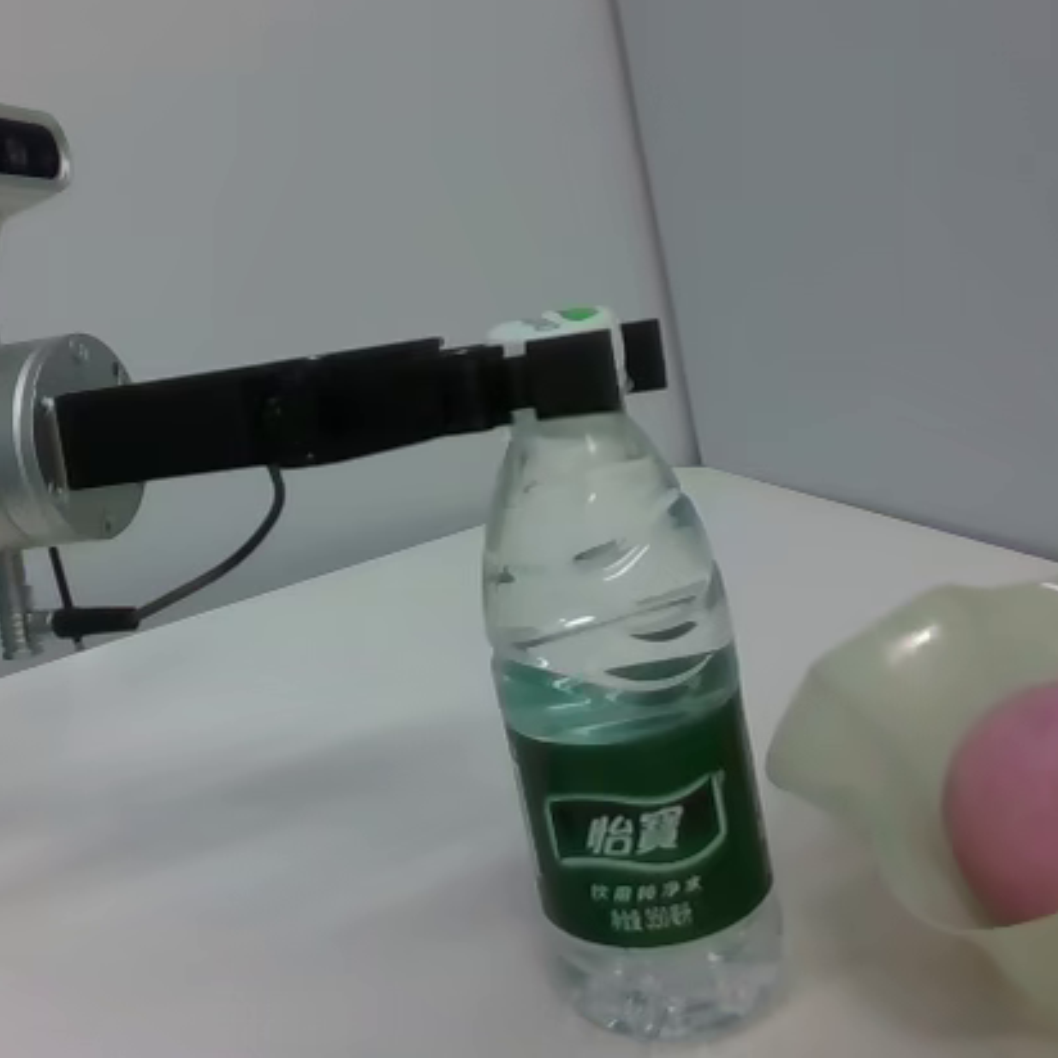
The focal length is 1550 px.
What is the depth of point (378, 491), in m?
0.84
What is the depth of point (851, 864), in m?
0.45
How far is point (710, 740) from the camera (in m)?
0.37
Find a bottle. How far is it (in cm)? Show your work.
Location: (609, 622)
Opposite edges: (508, 743), (741, 704)
Apparent size = sqrt((741 - 508)**2 + (743 - 704)**2) = 236 px
Real size ~ 5.8 cm
Depth = focal length * real size / apparent size = 1550 * 5.8 / 236 = 38.1 cm
